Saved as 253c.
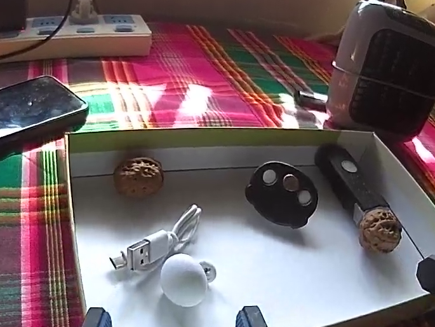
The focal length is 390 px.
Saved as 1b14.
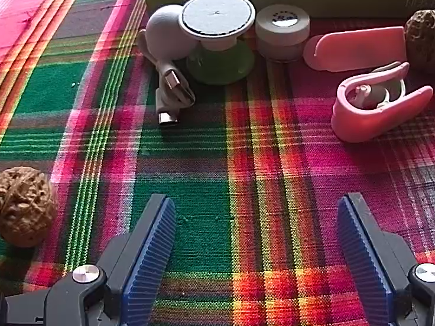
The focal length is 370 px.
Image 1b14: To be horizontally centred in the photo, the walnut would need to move left.
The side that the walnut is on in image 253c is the left.
